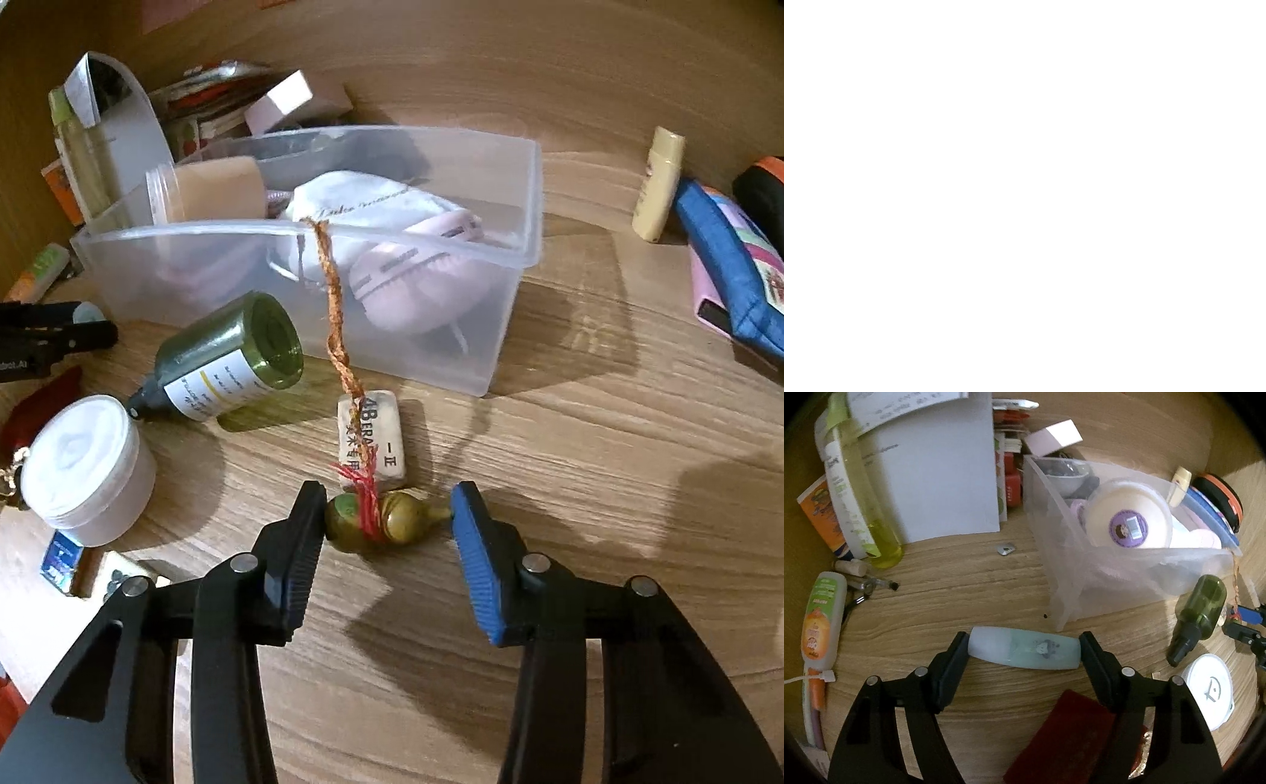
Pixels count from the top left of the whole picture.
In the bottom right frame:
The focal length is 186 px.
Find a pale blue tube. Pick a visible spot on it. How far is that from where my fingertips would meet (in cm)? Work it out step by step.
Where the fingertips would meet: pixel (1024, 636), depth ≈ 13.1 cm
Pale blue tube: pixel (1024, 652), depth ≈ 10.7 cm
Ahead = object depth - fingertip depth = 10.7 - 13.1 = -2.4 cm
Right of the fingertips ≈ 0.0 cm
Down from the fingertips ≈ 0.4 cm
Straight-line distance = √(ahead² + right² + down²) = √((-2.4)² + 0.0² + 0.4²) = 2.4 cm
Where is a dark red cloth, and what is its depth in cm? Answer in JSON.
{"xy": [1064, 732], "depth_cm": 8.6}
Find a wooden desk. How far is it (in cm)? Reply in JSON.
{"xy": [952, 603], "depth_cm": 14.6}
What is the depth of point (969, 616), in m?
0.139
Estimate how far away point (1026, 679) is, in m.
0.113
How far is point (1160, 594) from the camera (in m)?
0.135
